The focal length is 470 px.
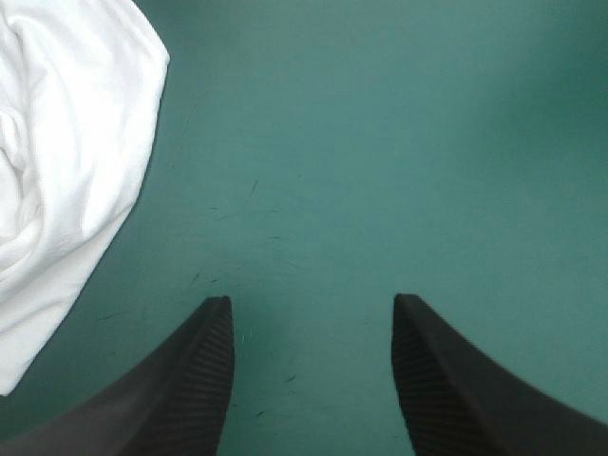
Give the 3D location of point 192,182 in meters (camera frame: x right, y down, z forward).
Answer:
(-0.087, -0.018, 0.368)

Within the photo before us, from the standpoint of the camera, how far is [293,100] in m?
0.398

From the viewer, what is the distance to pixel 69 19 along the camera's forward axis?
14.95 inches

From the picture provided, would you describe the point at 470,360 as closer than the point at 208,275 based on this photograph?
Yes

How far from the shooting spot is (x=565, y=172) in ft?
1.390

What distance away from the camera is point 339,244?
376 millimetres

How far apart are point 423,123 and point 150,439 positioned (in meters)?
0.385

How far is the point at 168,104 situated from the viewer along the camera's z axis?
380mm

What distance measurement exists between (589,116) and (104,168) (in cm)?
42.8

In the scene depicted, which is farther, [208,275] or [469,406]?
[208,275]

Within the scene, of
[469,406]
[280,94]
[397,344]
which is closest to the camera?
[469,406]

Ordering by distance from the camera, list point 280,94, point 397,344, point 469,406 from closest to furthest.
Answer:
1. point 469,406
2. point 397,344
3. point 280,94

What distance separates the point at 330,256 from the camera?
1.222ft

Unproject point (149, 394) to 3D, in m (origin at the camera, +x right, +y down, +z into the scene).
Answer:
(-0.025, 0.030, 0.076)

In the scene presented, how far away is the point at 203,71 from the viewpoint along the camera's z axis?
1.284 ft

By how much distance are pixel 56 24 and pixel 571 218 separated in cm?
45.9

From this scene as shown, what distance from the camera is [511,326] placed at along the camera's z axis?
0.383 m

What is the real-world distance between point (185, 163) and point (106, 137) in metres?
0.062

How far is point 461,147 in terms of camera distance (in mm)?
413

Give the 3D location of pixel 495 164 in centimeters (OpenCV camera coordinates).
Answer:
(16.9, -3.6, 41.5)

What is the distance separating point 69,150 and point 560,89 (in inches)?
16.96

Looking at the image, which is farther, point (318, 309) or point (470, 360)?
point (318, 309)
